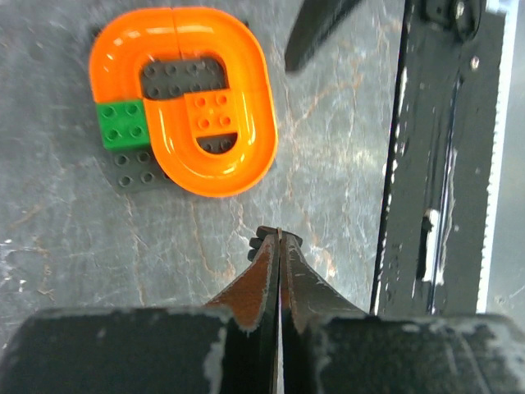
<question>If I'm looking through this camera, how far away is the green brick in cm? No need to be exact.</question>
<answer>25 centimeters</answer>
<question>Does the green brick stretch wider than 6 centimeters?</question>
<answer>no</answer>
